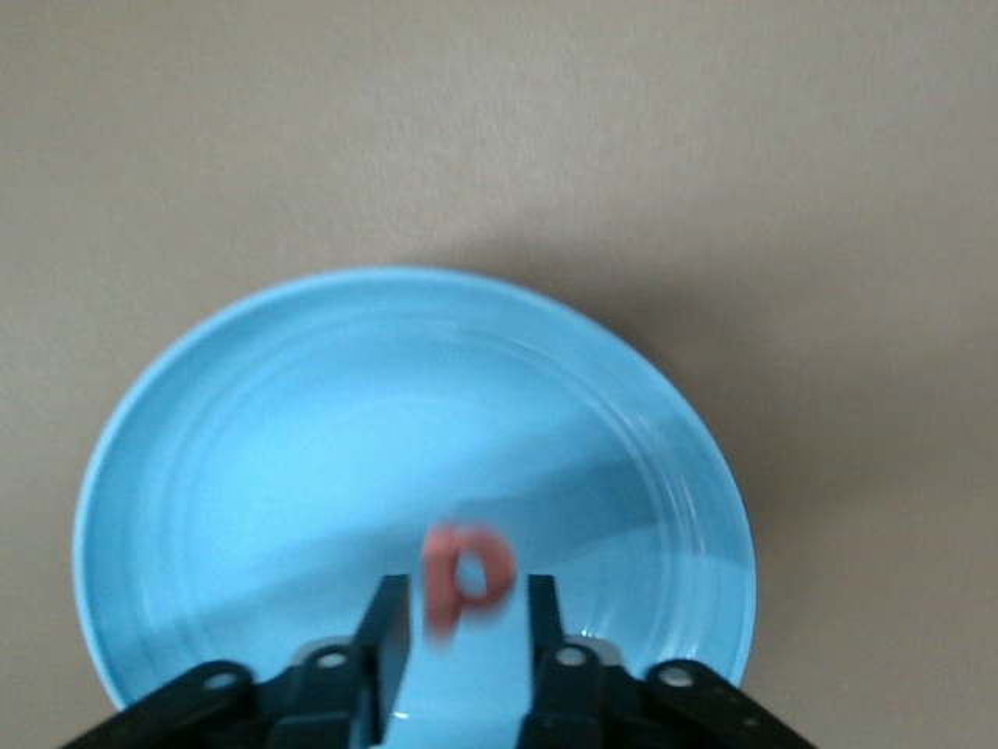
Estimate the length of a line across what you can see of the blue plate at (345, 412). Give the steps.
Actual size ≈ 18.3 cm
Opposite edges: (80, 507), (741, 507)
Size in pixels = 741 − 80 = 661 px
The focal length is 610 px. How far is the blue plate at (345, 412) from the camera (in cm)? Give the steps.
Depth = focal length × actual size / size in pixels = 610 × 18.3 / 661 = 16.9 cm
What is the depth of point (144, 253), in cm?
18.1
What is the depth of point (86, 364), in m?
0.19
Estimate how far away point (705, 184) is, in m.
0.17
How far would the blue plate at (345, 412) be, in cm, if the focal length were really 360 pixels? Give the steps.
Depth = focal length × actual size / size in pixels = 360 × 18.3 / 661 = 10.0 cm
